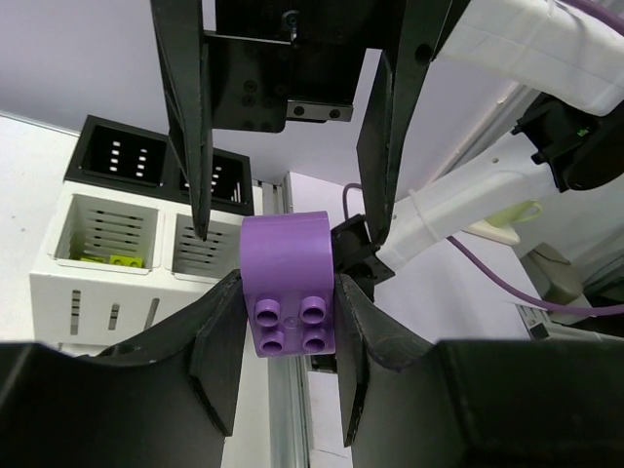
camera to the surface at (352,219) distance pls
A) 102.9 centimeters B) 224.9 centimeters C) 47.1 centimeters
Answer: C
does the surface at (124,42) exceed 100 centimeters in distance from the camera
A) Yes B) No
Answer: B
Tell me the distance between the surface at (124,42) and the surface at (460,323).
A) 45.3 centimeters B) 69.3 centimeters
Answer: B
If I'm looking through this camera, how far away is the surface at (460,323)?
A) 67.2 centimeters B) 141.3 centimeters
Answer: A
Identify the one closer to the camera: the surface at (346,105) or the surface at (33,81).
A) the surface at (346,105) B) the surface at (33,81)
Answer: A
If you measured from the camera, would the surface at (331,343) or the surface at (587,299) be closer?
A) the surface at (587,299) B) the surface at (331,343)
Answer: B
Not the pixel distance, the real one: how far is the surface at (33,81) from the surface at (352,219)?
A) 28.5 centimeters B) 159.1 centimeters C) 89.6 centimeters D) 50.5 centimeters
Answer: D
